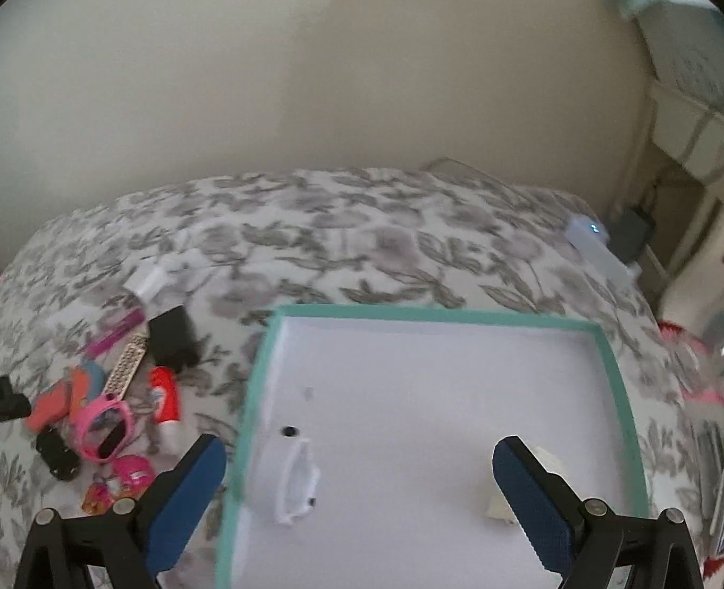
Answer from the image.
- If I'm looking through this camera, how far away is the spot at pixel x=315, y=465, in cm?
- about 20.1 cm
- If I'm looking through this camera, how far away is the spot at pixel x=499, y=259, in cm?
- about 34.8 cm
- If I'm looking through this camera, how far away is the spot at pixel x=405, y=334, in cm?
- about 27.6 cm
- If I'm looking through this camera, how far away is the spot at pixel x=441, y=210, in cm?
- about 41.5 cm
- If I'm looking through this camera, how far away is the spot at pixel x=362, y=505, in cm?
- about 18.2 cm
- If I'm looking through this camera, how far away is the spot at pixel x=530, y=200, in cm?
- about 44.9 cm
